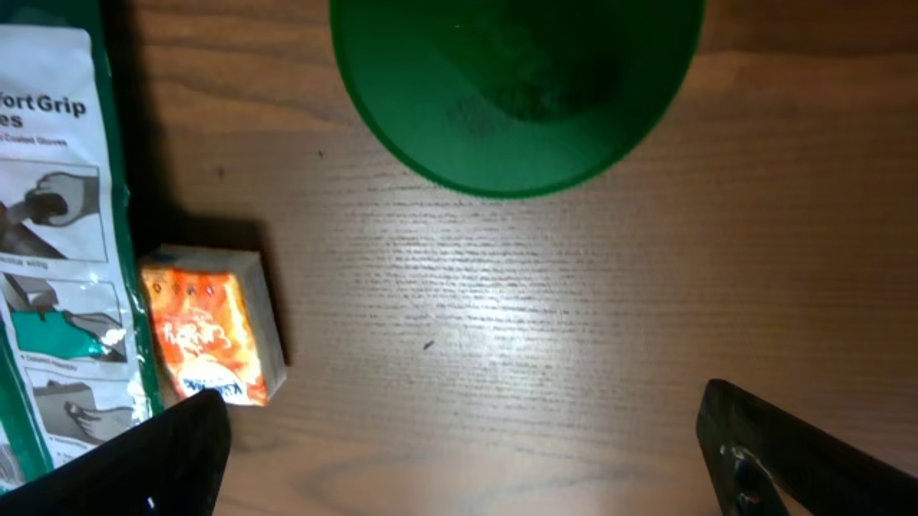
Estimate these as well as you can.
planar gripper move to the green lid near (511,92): right by 0.4 inches / up by 2.5 inches
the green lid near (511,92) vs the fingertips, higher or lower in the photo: higher
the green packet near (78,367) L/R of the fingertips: left
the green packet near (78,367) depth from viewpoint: 8.0 inches
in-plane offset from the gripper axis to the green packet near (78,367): left by 6.6 inches / down by 2.3 inches
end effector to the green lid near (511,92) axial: 0.8 inches
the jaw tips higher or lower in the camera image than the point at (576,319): lower
